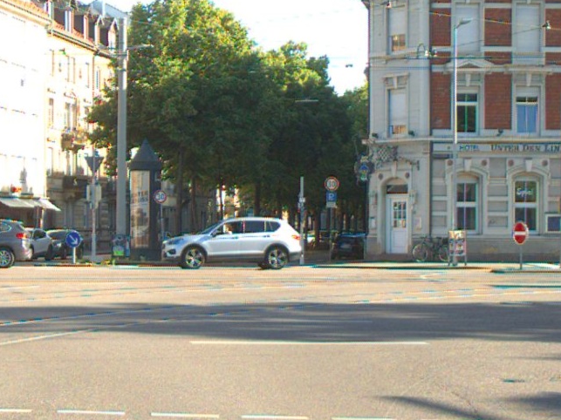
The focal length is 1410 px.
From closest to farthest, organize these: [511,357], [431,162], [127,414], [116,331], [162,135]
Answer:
[127,414] < [511,357] < [116,331] < [431,162] < [162,135]

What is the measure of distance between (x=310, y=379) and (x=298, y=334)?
488 cm

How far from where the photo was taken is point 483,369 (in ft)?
47.7

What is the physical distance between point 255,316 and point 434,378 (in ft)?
24.4

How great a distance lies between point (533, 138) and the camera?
59.1m

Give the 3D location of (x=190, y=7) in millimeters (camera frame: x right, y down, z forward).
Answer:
(-4504, -9622, 70233)

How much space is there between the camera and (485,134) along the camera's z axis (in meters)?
59.1

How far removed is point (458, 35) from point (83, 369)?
4731 centimetres

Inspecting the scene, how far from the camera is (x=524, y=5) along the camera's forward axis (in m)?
59.5

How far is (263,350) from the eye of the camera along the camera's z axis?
51.8 ft

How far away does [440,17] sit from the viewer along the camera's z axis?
58951 millimetres

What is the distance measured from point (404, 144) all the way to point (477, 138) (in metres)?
2.97

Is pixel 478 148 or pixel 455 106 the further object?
pixel 455 106

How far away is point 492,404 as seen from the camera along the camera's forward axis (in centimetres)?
1189

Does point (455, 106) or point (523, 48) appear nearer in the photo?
point (523, 48)

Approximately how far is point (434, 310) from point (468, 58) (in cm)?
3700

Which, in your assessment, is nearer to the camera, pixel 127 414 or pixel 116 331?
pixel 127 414

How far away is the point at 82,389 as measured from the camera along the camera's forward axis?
12.0 metres

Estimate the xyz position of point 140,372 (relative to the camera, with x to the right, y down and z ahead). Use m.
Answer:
(-1.33, 1.48, 13.31)

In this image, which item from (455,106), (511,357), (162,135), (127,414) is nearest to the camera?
(127,414)

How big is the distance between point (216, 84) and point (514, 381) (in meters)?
55.2

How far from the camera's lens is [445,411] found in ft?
37.7

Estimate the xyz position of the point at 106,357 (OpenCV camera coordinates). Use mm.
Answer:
(-1825, 1476, 14640)
